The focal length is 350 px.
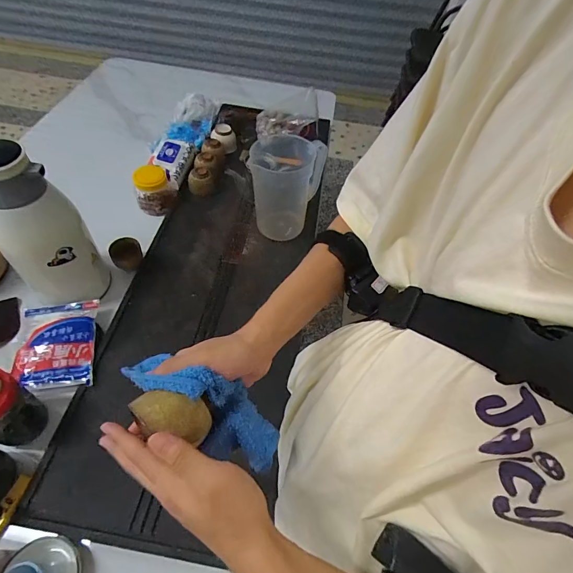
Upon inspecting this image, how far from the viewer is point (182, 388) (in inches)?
11.41

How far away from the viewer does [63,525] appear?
1.582ft

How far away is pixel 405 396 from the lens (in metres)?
0.27

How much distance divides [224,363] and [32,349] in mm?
489

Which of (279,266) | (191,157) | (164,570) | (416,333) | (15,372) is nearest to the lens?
(416,333)

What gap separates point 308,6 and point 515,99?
0.45 metres

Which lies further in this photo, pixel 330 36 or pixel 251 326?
pixel 330 36

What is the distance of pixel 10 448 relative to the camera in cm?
53.3

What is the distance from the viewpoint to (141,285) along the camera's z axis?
2.421 feet

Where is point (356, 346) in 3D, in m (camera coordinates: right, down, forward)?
(0.069, 0.059, 0.352)

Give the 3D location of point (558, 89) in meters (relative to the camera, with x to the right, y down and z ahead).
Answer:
(0.135, -0.098, 0.181)

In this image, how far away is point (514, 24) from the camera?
0.20m

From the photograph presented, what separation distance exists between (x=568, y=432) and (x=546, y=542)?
7.1cm

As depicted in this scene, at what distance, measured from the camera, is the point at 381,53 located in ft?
2.25

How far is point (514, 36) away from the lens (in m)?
0.20

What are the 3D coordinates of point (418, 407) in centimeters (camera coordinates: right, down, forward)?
(9.5, 8.7, 25.8)

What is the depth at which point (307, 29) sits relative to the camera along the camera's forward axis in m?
0.62

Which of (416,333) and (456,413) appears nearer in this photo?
(456,413)

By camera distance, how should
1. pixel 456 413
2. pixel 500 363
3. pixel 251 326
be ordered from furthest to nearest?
1. pixel 251 326
2. pixel 456 413
3. pixel 500 363

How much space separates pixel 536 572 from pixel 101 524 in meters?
0.53

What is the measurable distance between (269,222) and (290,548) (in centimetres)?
73.6

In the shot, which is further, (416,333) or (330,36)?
(330,36)

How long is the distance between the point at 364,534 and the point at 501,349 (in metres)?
0.23
